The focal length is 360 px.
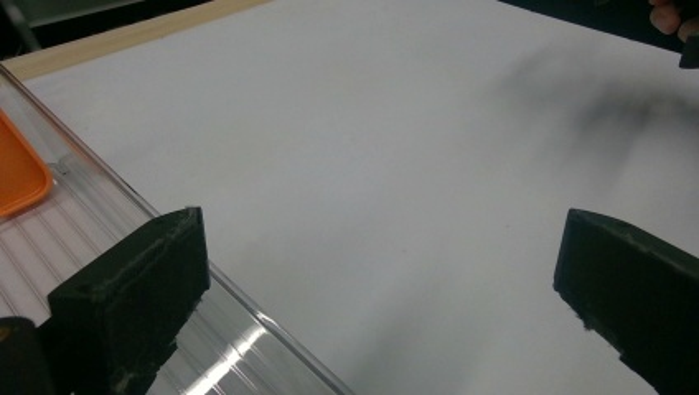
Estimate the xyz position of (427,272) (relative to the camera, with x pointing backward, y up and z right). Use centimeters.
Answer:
(-20.3, -4.2, 4.4)

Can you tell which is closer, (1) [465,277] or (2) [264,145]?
(1) [465,277]

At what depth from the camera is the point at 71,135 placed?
0.250 metres

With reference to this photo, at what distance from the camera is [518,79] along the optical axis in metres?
0.361

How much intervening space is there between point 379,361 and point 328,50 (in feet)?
1.010

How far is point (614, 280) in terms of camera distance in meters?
0.071

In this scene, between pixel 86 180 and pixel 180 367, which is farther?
pixel 86 180

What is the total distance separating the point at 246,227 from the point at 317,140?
0.304ft

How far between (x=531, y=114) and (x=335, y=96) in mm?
177

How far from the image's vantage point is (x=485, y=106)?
12.75 inches

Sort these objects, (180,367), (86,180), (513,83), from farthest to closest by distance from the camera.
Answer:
(513,83) > (86,180) > (180,367)

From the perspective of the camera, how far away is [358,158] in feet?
0.856

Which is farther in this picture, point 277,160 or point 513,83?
point 513,83

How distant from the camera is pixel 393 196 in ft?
0.785

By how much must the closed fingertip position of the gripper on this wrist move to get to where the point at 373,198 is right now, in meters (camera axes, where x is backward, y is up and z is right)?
(-0.123, 0.007, 0.006)

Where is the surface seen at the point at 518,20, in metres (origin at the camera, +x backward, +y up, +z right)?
(-0.464, 0.232, 0.221)

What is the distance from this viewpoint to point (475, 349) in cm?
17.6

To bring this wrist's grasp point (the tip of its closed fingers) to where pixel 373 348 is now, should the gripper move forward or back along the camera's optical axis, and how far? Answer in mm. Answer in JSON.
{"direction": "forward", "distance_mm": 59}

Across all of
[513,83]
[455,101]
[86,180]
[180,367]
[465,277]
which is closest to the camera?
[180,367]

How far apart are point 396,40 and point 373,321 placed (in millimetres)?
325

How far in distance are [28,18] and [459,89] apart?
1566 mm

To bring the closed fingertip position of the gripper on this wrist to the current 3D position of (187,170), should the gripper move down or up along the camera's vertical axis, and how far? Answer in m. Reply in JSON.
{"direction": "up", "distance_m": 0.026}

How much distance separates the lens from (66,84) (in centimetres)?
29.3

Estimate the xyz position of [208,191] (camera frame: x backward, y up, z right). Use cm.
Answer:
(-22.8, 0.4, -9.0)

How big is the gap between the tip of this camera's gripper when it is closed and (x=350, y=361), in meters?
0.088

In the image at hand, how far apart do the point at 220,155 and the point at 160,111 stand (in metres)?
0.074

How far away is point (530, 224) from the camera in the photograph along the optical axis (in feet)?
0.767
